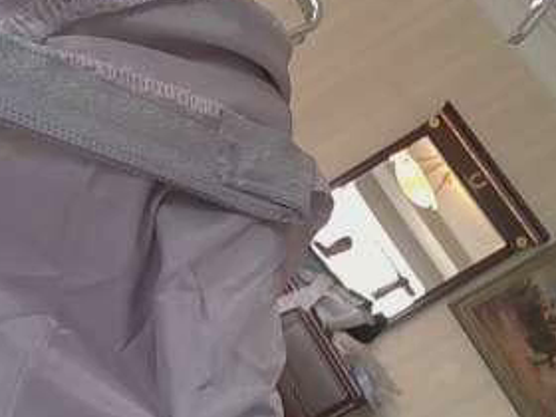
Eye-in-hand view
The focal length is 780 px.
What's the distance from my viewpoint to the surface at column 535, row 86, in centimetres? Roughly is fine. 372 centimetres.
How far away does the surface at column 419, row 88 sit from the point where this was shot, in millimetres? 3782 millimetres.
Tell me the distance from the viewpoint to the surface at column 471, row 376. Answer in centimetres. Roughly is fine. 341 centimetres.
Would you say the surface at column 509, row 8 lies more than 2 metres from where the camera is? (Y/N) Y.
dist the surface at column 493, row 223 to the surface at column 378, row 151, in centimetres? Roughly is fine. 60 centimetres.
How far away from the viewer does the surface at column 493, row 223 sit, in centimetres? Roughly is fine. 353 centimetres.
